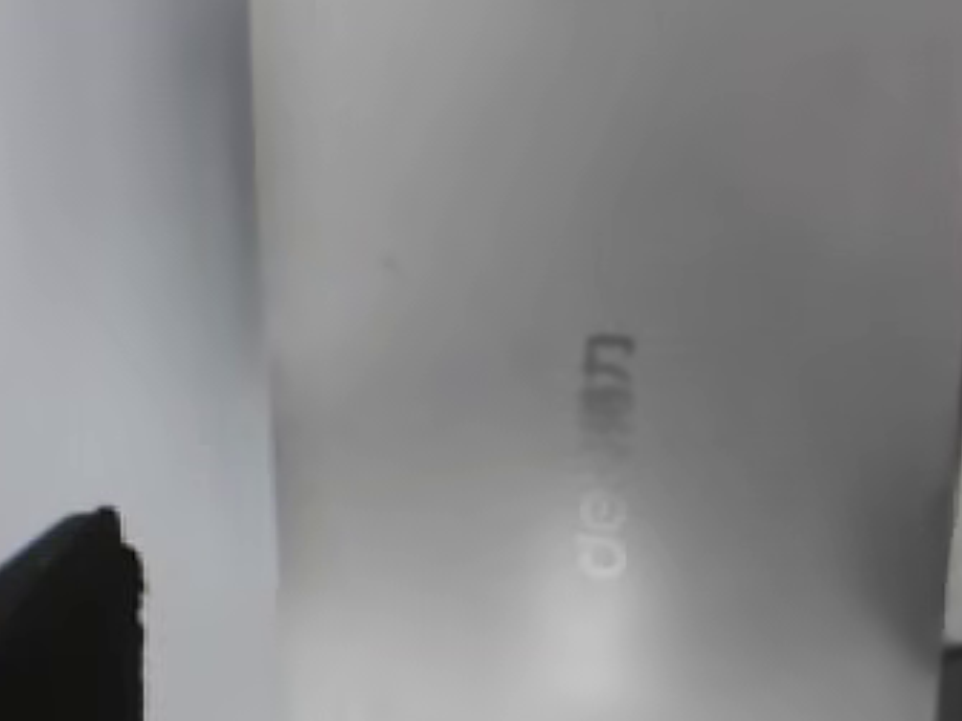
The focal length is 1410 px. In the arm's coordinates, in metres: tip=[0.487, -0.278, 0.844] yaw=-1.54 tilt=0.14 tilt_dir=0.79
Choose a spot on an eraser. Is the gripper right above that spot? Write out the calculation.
Eraser: pixel (615, 326)
Going straight down, the gripper lands at: (559, 534)
Error right in the image: about 0.005 m
Error up in the image: about 0.020 m
Image right, in the arm's axes = (cos(yaw), sin(yaw)) = (cos(-1.54), sin(-1.54)) = (0.031, -1.000)
Image up, in the arm's axes = (-sin(yaw), cos(yaw)) = (1.000, 0.031)
Move = error right * image right + error up * image up = 0.005 * (0.031, -1.000) + 0.020 * (1.000, 0.031) = (0.020, -0.004) m
New position = tip + move = (0.487, -0.278) + (0.020, -0.004) = (0.507, -0.282) m
Length of the move = sqrt(0.020^2 + (-0.004)^2) = 0.02040 m
Lined up (within 0.02 m)? 0.02040 >= 0.02, so no
